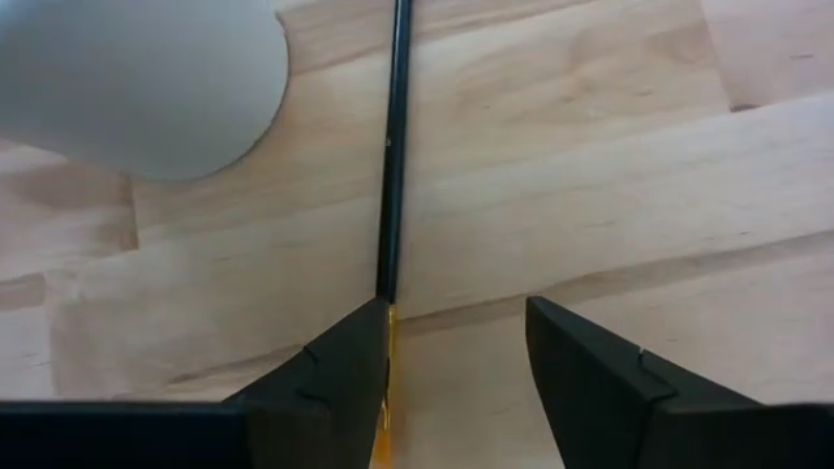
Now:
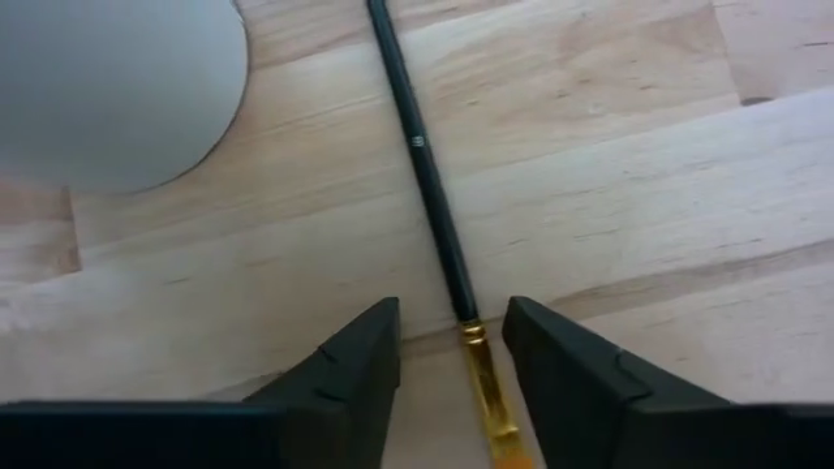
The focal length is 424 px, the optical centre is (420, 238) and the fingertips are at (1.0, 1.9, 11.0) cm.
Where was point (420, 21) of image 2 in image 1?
[441, 34]
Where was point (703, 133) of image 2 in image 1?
[694, 135]
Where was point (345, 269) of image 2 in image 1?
[370, 251]
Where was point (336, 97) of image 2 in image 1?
[368, 100]
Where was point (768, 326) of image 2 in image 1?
[753, 311]
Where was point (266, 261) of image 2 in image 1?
[300, 244]
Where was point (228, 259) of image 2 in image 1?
[267, 241]
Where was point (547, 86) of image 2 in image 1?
[554, 92]
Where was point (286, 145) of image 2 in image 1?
[321, 141]
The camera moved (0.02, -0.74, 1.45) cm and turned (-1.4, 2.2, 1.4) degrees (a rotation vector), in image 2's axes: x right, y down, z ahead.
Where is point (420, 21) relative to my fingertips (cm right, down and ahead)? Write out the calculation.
Match in image 1: (441, 34)
Lens distortion: small
With the camera's turn undone = (441, 34) rotated by (1.4, -2.2, -1.4) degrees = (420, 21)
Shift in x = 420 - 420 = 0 px, too small to triangulate
Depth by eye ~ 12.4 cm
Right of the camera = (x - centre x) * depth / focal length = (420 - 420) * 12.4 / 424 = 0.0 cm
Down from the camera = (y - centre y) * depth / focal length = (21 - 238) * 12.4 / 424 = -6.3 cm
Offset = (right, down, depth) - fingertips = (0.0, -6.3, 12.4) - (1.0, 1.9, 11.0) = (-1.0, -8.2, 1.4) cm
Is that point where the fingertips would close? no
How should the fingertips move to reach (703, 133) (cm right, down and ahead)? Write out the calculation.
Match in image 1: (694, 135)
Lens distortion: small
With the camera's turn undone = (694, 135) rotated by (1.4, -2.2, -1.4) degrees = (670, 120)
Shift in x = 670 - 703 = -33 px
Pixels from centre = 670 - 420 = 250 px
Depth = (focal length * move right - pixels from centre * move ahead) / shift = (424 * 0.02 - 250 * 1.45) / (-33) = (8.48 - 362.5) / (-33) = -354.02 / (-33) = 10.7 cm
Right of the camera = (x - centre x) * depth / focal length = (703 - 420) * 10.7 / 424 = 7.1 cm
Down from the camera = (y - centre y) * depth / focal length = (133 - 238) * 10.7 / 424 = -2.6 cm
Offset = (right, down, depth) - fingertips = (7.1, -2.6, 10.7) - (1.0, 1.9, 11.0) = (6.1, -4.5, -0.3) cm
Is that point where the fingertips would close? no
